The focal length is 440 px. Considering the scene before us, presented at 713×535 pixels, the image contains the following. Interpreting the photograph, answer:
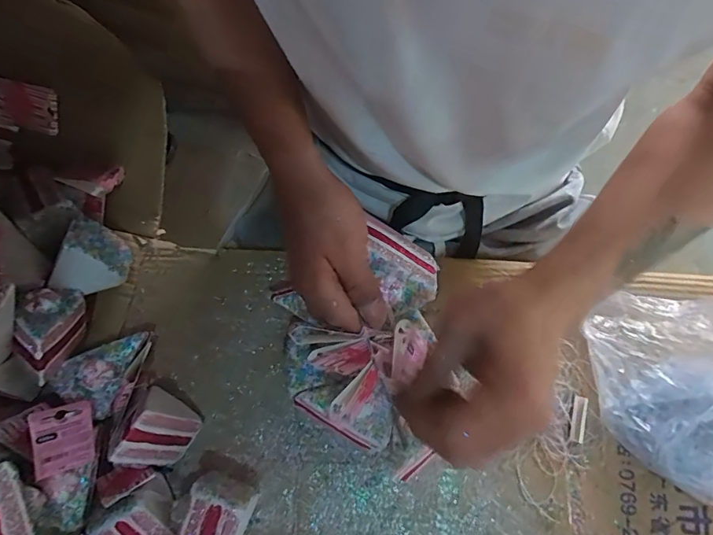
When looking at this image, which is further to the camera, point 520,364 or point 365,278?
point 365,278

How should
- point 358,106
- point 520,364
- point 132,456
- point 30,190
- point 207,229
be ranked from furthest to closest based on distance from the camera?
point 207,229, point 30,190, point 132,456, point 358,106, point 520,364

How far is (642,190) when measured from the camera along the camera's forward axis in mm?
325

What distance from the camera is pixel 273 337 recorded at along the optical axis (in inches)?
18.24

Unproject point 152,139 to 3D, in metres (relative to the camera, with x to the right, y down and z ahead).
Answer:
(-0.293, -0.183, 0.617)

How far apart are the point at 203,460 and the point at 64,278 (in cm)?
22.5

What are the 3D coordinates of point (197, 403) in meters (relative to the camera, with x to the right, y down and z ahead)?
(-0.162, 0.138, 0.441)

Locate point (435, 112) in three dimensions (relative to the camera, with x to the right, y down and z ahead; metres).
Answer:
(0.054, -0.108, 0.309)

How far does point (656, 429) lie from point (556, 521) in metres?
0.13

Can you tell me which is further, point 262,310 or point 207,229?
point 207,229

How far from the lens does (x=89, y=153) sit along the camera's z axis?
0.49 m

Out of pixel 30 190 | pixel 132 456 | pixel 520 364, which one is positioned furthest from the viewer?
pixel 30 190

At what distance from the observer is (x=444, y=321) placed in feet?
1.58

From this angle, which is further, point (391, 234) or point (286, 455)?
point (286, 455)

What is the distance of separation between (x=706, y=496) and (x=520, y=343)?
0.31 metres

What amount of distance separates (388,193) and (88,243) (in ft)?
0.98

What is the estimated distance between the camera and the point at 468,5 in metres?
0.21

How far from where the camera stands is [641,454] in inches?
17.36

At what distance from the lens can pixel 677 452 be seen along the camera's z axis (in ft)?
1.40

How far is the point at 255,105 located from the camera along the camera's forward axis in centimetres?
35.9

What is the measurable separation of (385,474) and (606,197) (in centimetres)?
31.8

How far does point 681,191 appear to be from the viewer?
312 millimetres

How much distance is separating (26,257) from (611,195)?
0.52 metres
